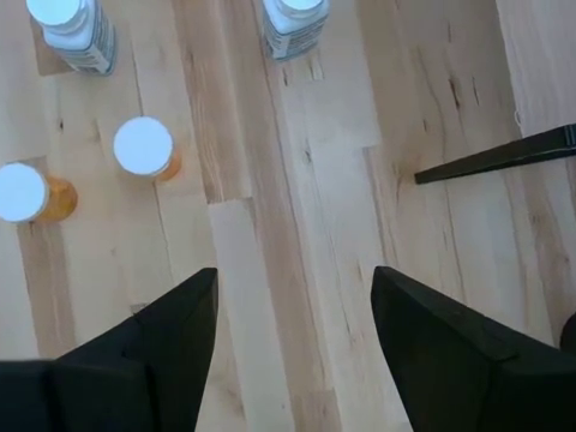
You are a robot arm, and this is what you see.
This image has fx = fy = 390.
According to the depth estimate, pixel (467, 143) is 39.3 centimeters from the camera.
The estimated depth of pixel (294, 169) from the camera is 37.2 centimeters.
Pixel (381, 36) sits 38.6 centimeters from the camera.
